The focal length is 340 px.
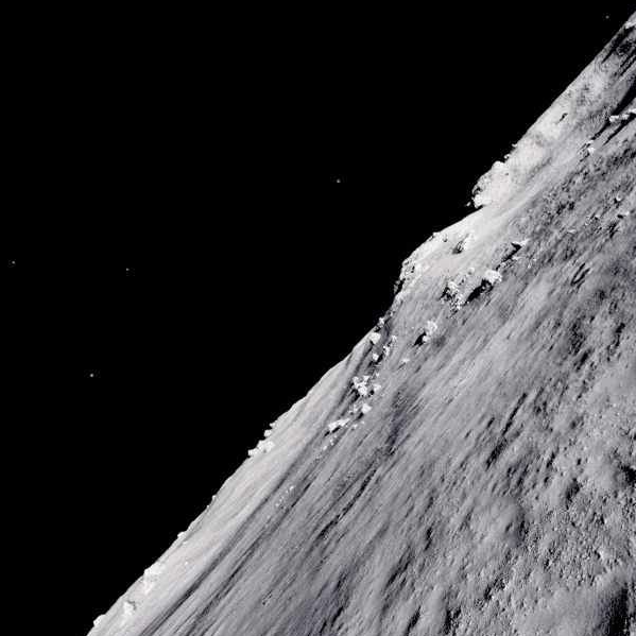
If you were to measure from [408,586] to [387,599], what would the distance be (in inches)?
29.1

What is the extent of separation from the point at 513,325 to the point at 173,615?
40984 mm

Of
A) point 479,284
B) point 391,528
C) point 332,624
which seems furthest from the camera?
point 479,284

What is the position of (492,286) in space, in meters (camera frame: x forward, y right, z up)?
(34.30, 17.79, 3.25)

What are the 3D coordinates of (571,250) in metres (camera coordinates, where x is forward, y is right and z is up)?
(20.06, 15.23, 4.07)

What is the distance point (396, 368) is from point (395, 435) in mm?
26002

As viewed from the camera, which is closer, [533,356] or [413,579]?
[413,579]

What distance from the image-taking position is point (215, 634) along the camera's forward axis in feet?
58.3

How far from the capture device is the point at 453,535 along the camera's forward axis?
815 centimetres

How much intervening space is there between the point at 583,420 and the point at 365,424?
84.2 ft

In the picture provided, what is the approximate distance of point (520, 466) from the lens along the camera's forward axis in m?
8.14

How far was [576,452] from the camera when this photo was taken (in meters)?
7.00

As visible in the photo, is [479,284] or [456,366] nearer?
[456,366]

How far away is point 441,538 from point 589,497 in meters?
3.86

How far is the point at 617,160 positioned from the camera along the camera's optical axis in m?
29.6

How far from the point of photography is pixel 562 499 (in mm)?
6348

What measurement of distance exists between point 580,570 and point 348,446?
85.7 ft

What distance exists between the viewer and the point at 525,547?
6193 millimetres

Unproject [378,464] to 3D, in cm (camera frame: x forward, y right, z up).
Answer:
(1813, 324, -775)

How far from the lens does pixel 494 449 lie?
9.80m

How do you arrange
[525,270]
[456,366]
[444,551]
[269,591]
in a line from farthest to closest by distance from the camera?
[525,270] > [456,366] > [269,591] > [444,551]

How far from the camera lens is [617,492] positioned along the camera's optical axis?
18.2 feet

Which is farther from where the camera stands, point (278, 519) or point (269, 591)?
point (278, 519)
